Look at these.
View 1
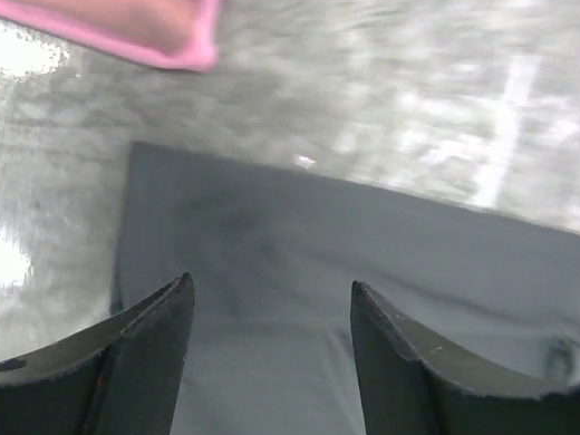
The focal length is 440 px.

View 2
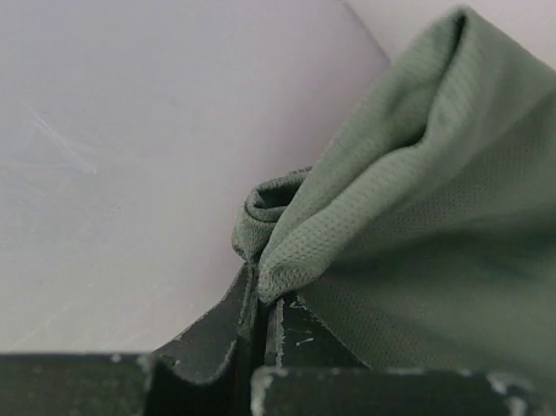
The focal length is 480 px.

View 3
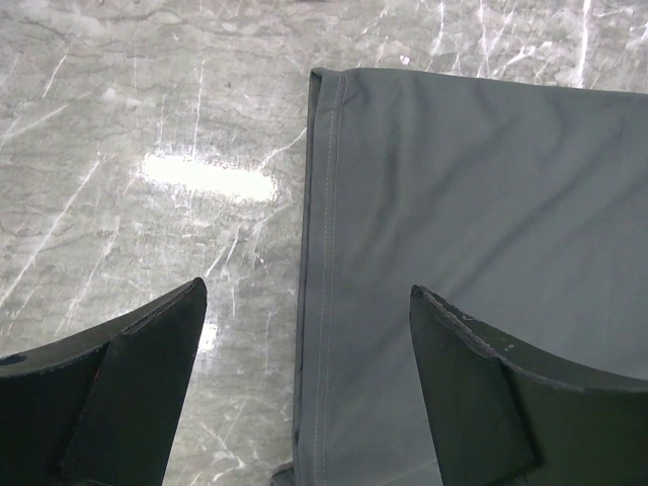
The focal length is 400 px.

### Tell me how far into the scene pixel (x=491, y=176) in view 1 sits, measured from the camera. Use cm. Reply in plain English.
From where the picture was taken, pixel (x=491, y=176) in view 1 is about 30.0 centimetres away.

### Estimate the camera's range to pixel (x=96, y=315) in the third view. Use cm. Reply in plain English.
The camera sees pixel (x=96, y=315) in the third view at a depth of 26.3 centimetres.

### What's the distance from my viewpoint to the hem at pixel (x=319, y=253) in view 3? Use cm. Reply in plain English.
The hem at pixel (x=319, y=253) in view 3 is at a depth of 28.5 centimetres.

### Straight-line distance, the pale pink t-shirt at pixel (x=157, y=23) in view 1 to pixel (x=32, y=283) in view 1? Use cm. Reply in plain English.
The real-world distance between the pale pink t-shirt at pixel (x=157, y=23) in view 1 and pixel (x=32, y=283) in view 1 is approximately 12.6 centimetres.

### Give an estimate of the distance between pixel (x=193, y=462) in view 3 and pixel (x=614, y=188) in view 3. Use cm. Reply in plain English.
Between pixel (x=193, y=462) in view 3 and pixel (x=614, y=188) in view 3, the distance is 39.0 centimetres.

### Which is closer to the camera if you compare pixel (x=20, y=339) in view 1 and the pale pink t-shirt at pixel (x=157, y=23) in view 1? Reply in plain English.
Of pixel (x=20, y=339) in view 1 and the pale pink t-shirt at pixel (x=157, y=23) in view 1, nearest the camera position is the pale pink t-shirt at pixel (x=157, y=23) in view 1.

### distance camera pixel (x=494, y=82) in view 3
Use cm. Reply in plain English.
The depth at pixel (x=494, y=82) in view 3 is 30.1 centimetres.

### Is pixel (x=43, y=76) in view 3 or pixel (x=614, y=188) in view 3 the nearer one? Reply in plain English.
Depth-wise, of pixel (x=43, y=76) in view 3 and pixel (x=614, y=188) in view 3, the nearer is pixel (x=43, y=76) in view 3.

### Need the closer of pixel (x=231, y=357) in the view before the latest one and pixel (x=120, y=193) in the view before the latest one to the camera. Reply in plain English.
Between pixel (x=231, y=357) in the view before the latest one and pixel (x=120, y=193) in the view before the latest one, the lens is nearest to pixel (x=231, y=357) in the view before the latest one.

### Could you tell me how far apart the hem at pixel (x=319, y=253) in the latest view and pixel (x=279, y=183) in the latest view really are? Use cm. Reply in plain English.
In the real scene, the hem at pixel (x=319, y=253) in the latest view and pixel (x=279, y=183) in the latest view are separated by 5.7 centimetres, point to point.

